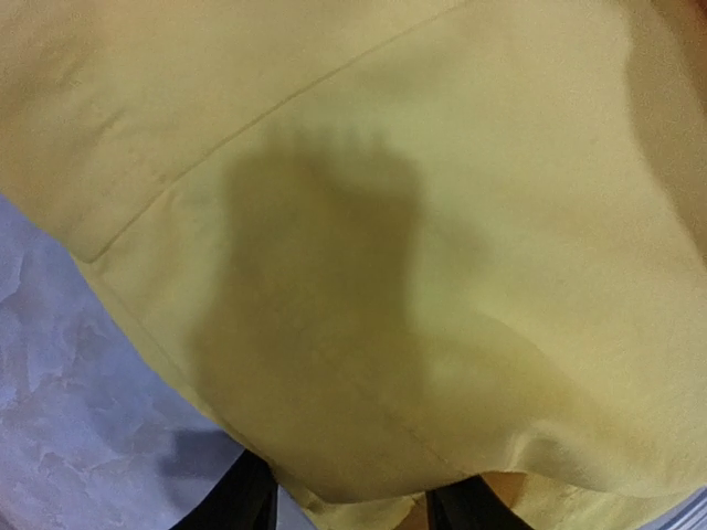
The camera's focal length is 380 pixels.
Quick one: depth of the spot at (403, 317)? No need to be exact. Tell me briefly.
It's roughly 9 cm from the lens.
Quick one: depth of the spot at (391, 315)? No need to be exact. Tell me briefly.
It's roughly 9 cm from the lens.
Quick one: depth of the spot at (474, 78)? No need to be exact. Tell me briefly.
It's roughly 8 cm from the lens.
